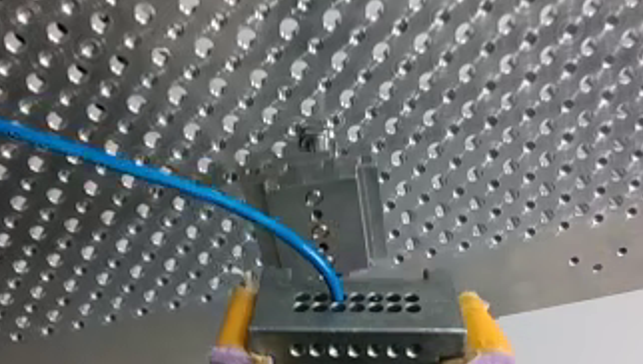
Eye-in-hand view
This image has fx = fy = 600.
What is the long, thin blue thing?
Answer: A blue cable or tube
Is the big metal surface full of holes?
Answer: Yes, the big metal surface is full of holes.
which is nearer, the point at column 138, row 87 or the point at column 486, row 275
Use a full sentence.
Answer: Between the point at column 138, row 87 and the point at column 486, row 275, the lens is nearest to the point at column 138, row 87.
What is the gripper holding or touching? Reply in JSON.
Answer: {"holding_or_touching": "grey metal block with rows of holes"}
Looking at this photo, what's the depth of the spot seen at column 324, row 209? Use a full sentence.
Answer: The spot seen at column 324, row 209 has a depth from the camera of 20.0 centimeters.
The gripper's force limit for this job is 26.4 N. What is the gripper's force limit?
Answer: The gripper's force limit is 26.4 N.
